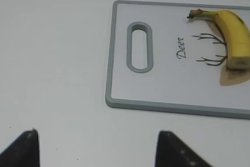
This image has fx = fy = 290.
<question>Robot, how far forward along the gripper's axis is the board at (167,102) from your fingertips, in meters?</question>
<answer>Roughly 0.260 meters</answer>
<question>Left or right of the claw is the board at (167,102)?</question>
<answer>Right</answer>
